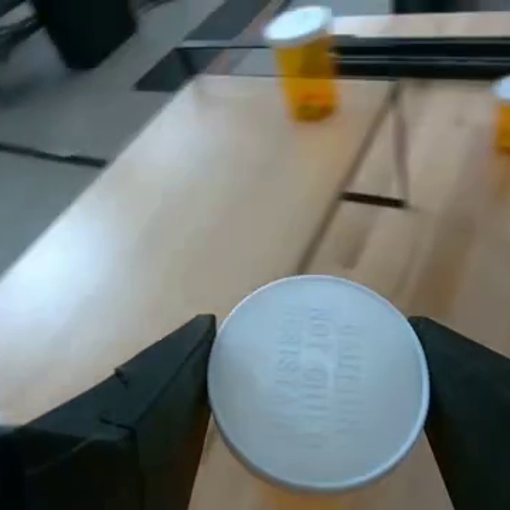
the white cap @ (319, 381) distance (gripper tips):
1.9 centimetres
